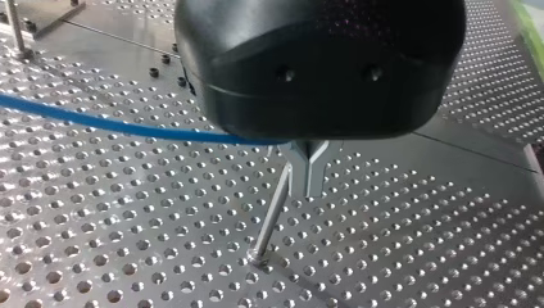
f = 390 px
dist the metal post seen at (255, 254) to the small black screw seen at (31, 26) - 346 mm
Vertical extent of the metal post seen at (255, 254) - 92 mm
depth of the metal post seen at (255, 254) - 283 mm
